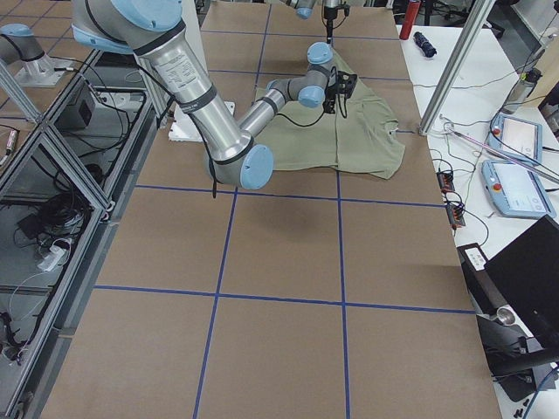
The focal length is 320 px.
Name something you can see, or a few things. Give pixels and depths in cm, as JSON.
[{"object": "red bottle", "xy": [410, 14], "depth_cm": 197.5}, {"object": "aluminium frame post", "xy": [476, 19], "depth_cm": 102.7}, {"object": "aluminium frame rack", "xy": [65, 188], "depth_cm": 209.7}, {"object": "dark blue folded umbrella", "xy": [426, 47], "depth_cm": 198.6}, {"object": "black monitor", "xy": [527, 273], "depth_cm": 86.5}, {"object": "white power strip", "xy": [56, 253], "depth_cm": 184.3}]
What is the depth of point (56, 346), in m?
1.726
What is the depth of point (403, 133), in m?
1.453
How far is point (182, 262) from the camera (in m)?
1.086
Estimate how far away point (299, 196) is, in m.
1.247
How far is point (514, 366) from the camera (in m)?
0.913
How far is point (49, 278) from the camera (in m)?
1.805
